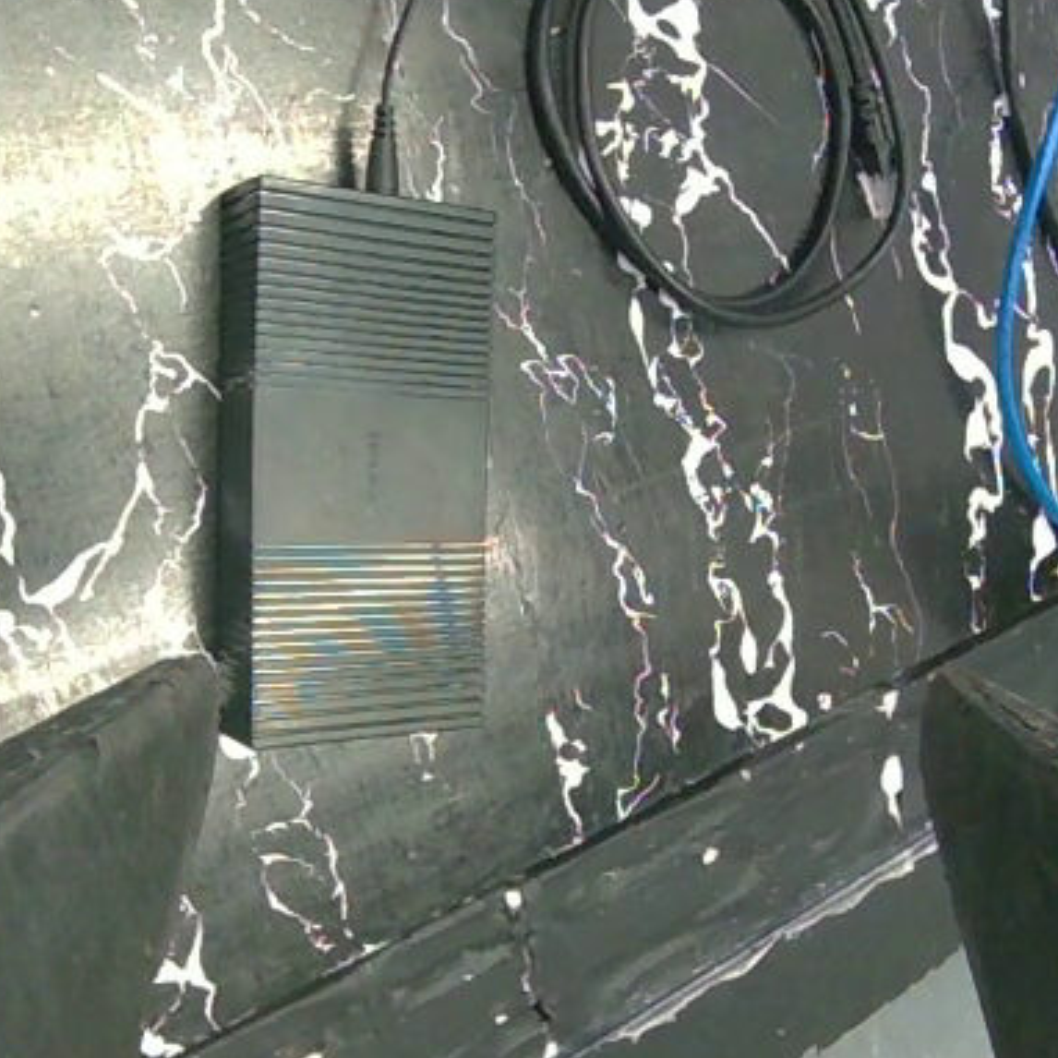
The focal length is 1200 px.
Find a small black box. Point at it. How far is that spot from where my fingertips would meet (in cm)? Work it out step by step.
Where the fingertips would meet: at (563, 689), depth ≈ 14.9 cm
Small black box: at (355, 270), depth ≈ 29.8 cm
Forward = object depth − fingertip depth = 29.8 − 14.9 = 14.9 cm
Right of the fingertips ≈ -5.4 cm
Down from the fingertips ≈ -8.6 cm
Total distance = √(forward² + right² + down²) = √(14.9² + (-5.4)² + (-8.6)²) = 18.0 cm
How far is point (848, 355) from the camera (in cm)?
43.0
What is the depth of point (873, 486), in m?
0.442
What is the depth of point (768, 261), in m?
0.407
